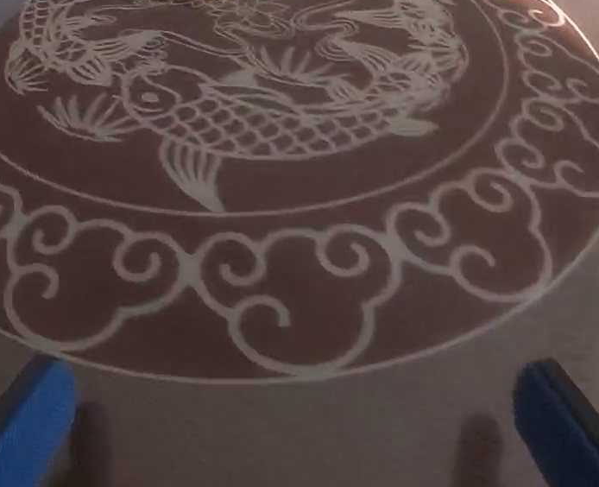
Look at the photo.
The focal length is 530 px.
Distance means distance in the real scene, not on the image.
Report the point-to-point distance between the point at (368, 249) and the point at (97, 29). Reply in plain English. It comes to 15.5 centimeters.
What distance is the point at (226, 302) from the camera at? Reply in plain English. Roughly 13.7 centimeters from the viewpoint.
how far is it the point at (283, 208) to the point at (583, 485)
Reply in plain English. 11.0 centimeters or so.
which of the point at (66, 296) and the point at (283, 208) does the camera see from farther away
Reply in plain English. The point at (283, 208), I'd say.
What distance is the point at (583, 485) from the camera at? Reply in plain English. 7.7 centimeters.
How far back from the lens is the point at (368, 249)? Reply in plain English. Maybe 14.9 centimeters.
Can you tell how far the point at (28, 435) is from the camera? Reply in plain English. The point at (28, 435) sits about 8.8 centimeters away.
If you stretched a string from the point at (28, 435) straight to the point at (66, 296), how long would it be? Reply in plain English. Around 5.3 centimeters.
